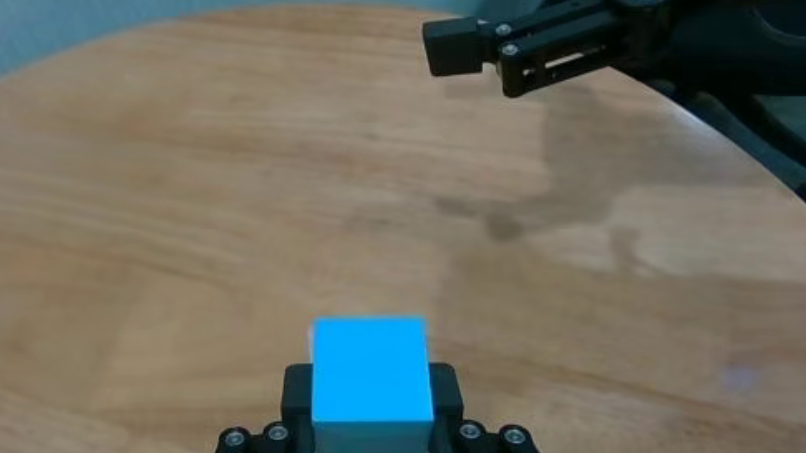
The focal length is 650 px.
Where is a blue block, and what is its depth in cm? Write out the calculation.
Position in the image: (372, 392)
Edges: (312, 393), (430, 393)
Span in pixels = 430 - 312 = 118 px
Physical span ≈ 2.9 cm
Depth = focal length × physical span / span in pixels = 650 × 2.9 / 118 = 16.0 cm
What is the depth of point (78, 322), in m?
0.31
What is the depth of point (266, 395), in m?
0.28
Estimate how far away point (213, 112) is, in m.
0.39
